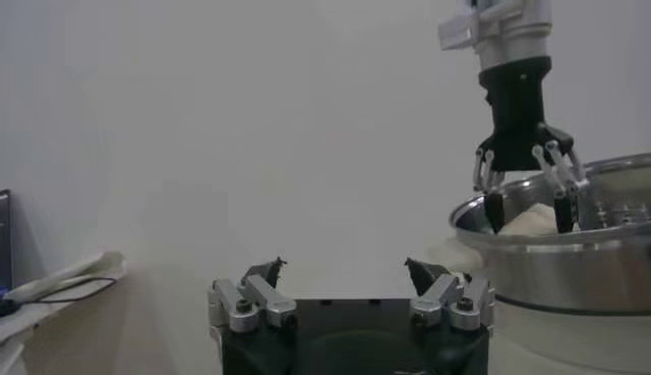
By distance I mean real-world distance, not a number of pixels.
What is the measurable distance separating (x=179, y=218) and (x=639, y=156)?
757 millimetres

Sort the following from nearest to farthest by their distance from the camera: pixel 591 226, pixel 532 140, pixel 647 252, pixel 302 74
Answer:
pixel 647 252 → pixel 532 140 → pixel 591 226 → pixel 302 74

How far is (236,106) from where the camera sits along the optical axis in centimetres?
65.4

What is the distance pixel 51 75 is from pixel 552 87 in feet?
3.319

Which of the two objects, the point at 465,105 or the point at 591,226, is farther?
the point at 465,105

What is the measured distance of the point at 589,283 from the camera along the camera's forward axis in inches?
10.68

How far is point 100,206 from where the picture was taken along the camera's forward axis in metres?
0.687

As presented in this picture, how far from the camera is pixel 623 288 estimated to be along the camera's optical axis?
0.850ft

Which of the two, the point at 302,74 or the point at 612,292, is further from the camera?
the point at 302,74

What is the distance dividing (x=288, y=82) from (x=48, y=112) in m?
0.496

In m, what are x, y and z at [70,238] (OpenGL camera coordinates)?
(-0.536, -0.096, -0.699)

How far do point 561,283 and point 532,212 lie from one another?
18.8cm

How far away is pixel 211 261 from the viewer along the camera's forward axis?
0.688 metres

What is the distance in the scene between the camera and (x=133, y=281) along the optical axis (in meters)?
0.699

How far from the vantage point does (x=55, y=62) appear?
666 mm

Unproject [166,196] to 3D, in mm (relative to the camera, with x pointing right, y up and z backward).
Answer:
(-323, -6, -678)

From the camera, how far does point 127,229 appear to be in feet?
2.258

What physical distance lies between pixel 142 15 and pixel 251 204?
423 mm

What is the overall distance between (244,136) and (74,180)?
37.1 cm

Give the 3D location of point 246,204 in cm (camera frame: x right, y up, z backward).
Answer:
(-15.8, -2.3, -67.3)

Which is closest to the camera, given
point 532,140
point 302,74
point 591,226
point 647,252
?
point 647,252

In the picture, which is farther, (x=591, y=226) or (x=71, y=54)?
(x=71, y=54)

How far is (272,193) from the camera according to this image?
2.193ft
